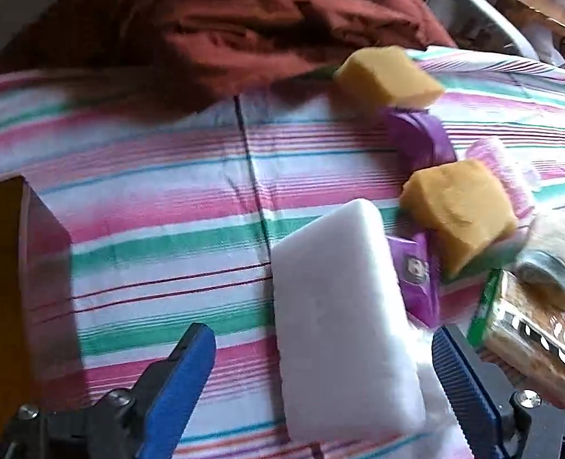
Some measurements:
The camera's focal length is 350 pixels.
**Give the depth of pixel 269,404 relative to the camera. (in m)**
0.145m.

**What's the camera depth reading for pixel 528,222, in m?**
0.222m.

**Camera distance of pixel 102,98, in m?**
0.227m.

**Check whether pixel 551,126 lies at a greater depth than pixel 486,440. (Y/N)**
Y.

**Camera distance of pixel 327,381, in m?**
0.124m.

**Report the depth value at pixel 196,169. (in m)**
0.204m.

